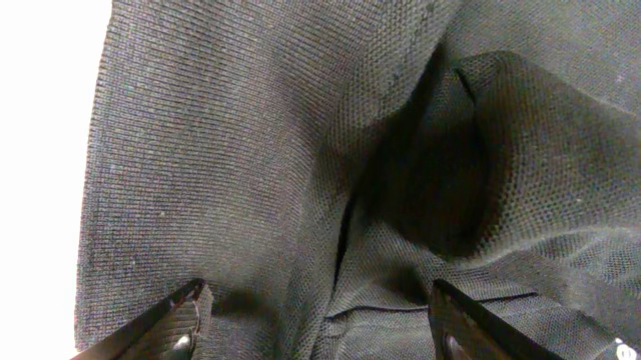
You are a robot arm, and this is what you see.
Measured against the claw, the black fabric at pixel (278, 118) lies left.
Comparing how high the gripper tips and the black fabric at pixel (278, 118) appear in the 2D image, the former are lower.
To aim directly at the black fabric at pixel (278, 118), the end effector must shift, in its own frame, up.
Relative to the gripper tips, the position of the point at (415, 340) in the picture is lower.
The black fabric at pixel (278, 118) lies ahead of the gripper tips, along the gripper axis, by 2.1 centimeters.
